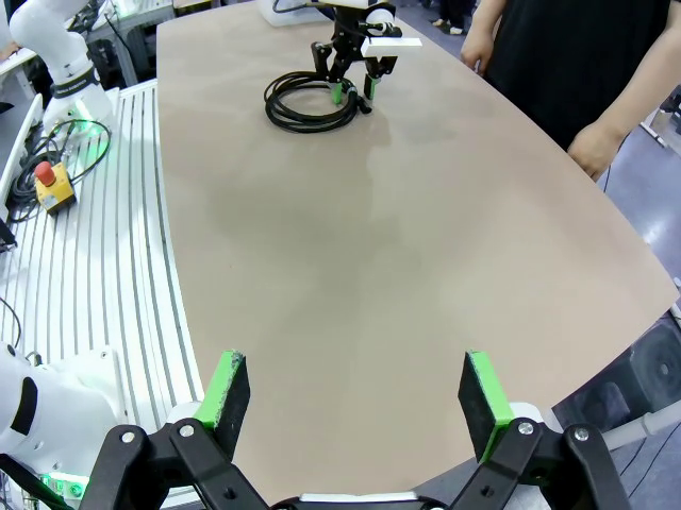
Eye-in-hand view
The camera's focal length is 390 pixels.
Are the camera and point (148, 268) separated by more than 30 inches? No.
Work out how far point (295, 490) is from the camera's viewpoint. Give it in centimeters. 28.0 centimeters.
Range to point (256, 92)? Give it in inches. 23.8 inches.
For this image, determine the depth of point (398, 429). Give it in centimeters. 31.2 centimeters.
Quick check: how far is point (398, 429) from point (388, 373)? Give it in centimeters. 5.3 centimeters.
